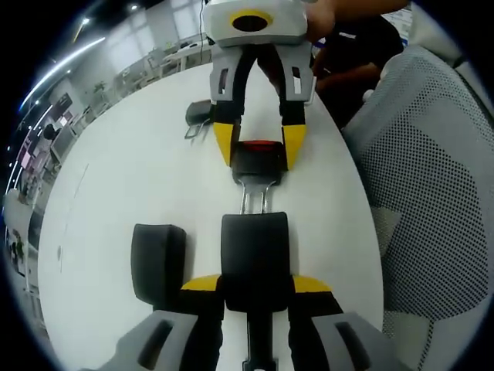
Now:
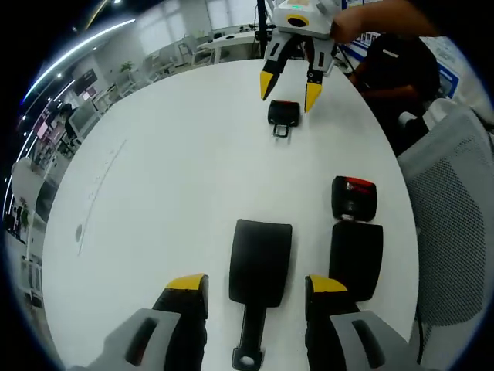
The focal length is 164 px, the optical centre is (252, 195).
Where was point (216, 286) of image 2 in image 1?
hidden
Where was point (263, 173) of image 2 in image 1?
[174, 177]
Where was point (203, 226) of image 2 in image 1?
[128, 233]
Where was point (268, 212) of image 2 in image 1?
[173, 214]
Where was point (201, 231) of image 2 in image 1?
[126, 237]
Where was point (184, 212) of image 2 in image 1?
[117, 222]
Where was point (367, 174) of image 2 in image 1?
hidden
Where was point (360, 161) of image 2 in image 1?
hidden
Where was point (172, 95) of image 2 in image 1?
[124, 115]
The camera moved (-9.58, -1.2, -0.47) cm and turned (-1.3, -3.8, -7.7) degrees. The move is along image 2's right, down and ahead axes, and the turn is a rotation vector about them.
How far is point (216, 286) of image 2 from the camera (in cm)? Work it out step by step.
In image 1: hidden, so can't triangulate
Depth by eye ≈ 14.5 cm
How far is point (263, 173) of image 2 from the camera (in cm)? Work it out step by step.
In image 1: (174, 177)
Lens distortion: too large to triangulate
Depth by eye ≈ 19.9 cm
